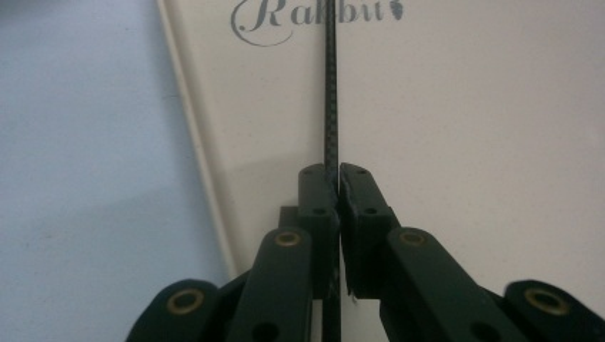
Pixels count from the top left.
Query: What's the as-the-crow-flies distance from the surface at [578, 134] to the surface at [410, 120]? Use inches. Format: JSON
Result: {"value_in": 4.5}
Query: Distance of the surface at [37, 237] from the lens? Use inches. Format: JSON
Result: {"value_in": 3.8}
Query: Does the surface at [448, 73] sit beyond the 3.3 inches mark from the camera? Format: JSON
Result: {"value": true}
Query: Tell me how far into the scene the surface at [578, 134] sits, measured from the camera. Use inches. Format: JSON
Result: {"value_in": 7.1}
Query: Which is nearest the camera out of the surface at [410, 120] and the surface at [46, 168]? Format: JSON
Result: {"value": "surface at [46, 168]"}
